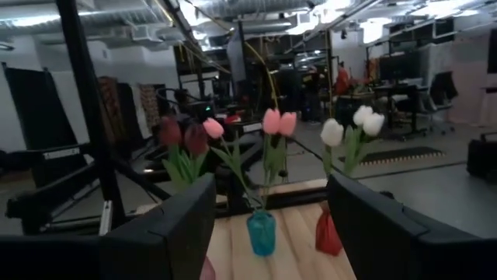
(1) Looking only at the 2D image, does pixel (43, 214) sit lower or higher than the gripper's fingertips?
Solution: lower
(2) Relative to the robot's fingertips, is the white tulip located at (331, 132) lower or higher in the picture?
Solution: higher
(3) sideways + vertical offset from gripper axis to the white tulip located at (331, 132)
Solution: right: 12.6 cm, down: 8.2 cm
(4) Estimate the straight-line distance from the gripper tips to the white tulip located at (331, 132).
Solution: 34.6 cm
